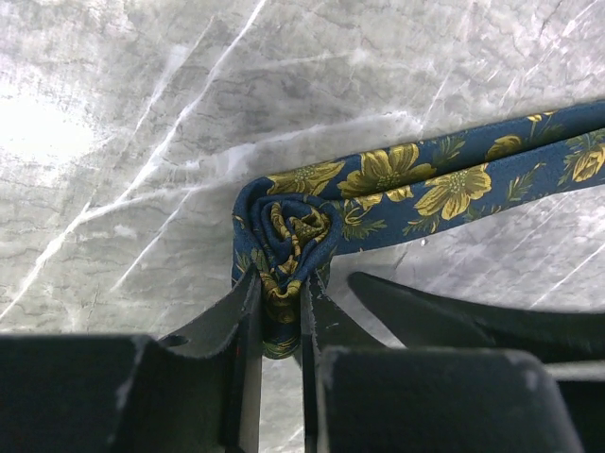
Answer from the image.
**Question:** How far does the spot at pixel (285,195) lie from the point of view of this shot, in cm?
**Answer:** From where the picture was taken, the spot at pixel (285,195) is about 16.1 cm away.

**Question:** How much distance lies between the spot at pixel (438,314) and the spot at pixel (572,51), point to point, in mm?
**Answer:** Measured in 3D, the distance from the spot at pixel (438,314) to the spot at pixel (572,51) is 153 mm.

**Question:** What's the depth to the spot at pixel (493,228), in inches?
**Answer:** The spot at pixel (493,228) sits 9.1 in from the camera.

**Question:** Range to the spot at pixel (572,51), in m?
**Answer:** The camera is separated from the spot at pixel (572,51) by 0.188 m.

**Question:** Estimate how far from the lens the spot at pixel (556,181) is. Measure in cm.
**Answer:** In this image, the depth of the spot at pixel (556,181) is roughly 21.2 cm.

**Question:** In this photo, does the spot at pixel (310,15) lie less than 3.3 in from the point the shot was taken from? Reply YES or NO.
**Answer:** NO

